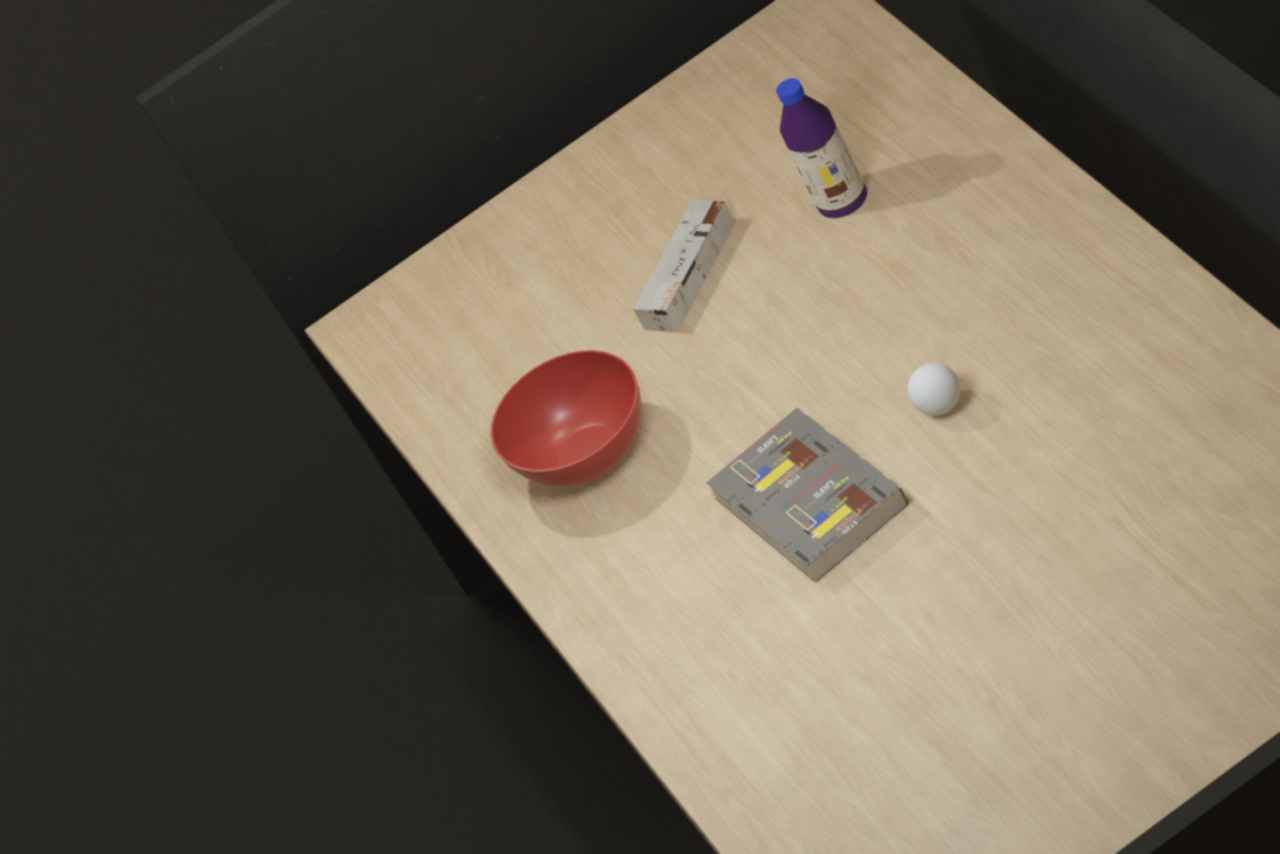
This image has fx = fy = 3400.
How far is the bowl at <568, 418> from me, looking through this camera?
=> 3.90 m
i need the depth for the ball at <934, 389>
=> 3.65 m
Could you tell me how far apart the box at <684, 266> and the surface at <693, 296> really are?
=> 0.04 m
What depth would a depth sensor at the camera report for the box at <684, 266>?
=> 3.96 m
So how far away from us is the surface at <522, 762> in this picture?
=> 4.43 m
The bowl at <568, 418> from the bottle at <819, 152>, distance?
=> 0.42 m
